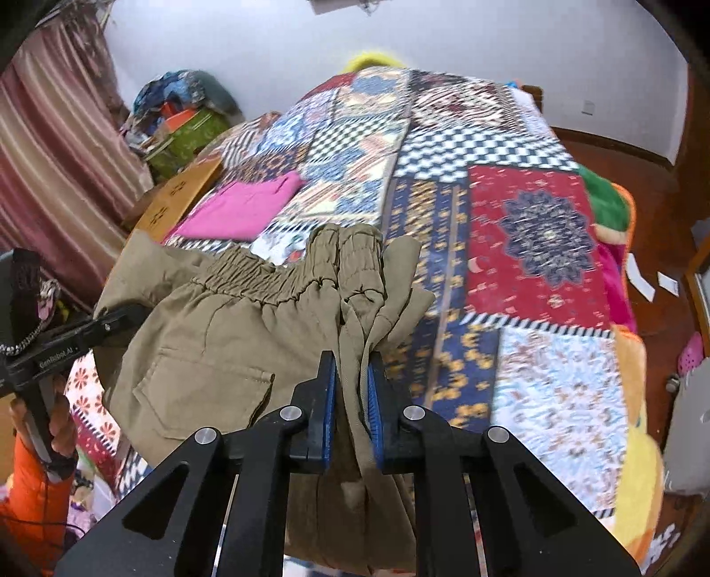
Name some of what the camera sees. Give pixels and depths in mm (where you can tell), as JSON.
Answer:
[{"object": "patchwork quilt", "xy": [533, 249], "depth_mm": 224}, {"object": "orange sleeve", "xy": [31, 488]}, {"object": "back pocket", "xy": [200, 391], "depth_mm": 133}, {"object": "striped curtain", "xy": [53, 169]}, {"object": "gathered elastic waistband", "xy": [266, 280], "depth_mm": 182}]

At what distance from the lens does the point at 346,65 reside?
1078 mm

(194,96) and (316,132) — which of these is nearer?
(316,132)

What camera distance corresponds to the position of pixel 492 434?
62mm

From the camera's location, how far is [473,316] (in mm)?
210

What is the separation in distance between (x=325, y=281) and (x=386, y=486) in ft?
0.357

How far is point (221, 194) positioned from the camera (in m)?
0.496

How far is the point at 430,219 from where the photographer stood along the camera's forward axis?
0.852ft

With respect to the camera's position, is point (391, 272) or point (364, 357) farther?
point (391, 272)

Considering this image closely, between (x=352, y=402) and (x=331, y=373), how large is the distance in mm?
17

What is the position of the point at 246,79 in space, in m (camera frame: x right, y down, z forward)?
(-0.604, -1.288, 1.187)

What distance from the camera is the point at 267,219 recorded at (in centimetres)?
39.2

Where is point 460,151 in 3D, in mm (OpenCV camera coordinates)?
(154, -195, 314)

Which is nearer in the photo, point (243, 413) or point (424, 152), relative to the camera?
point (243, 413)

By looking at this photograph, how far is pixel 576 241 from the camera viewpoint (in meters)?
0.211

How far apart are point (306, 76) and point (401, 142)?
133.3cm

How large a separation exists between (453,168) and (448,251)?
134 millimetres

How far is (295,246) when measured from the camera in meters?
0.310
